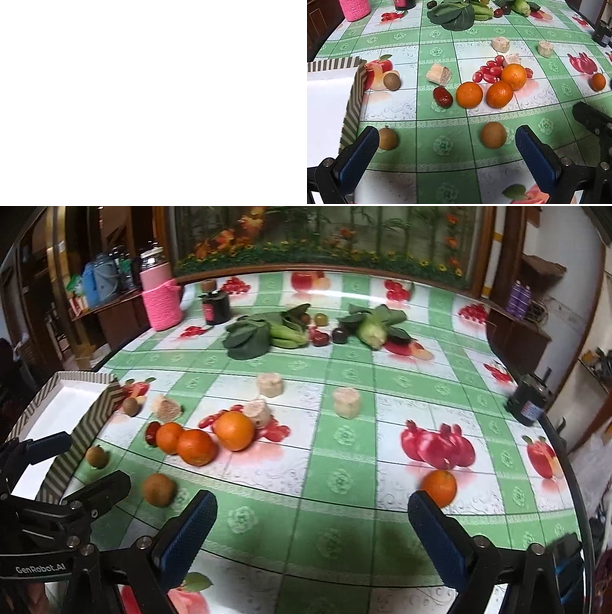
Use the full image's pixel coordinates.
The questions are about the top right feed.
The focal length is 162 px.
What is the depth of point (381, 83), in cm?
21.6
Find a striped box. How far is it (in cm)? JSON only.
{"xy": [355, 91], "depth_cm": 17.6}
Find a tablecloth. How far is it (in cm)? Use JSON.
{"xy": [436, 33], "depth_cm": 29.1}
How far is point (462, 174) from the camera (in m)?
0.136
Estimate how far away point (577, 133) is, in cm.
15.2
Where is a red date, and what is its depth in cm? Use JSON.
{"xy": [442, 97], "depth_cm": 18.2}
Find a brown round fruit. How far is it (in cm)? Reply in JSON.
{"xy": [493, 135], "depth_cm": 14.5}
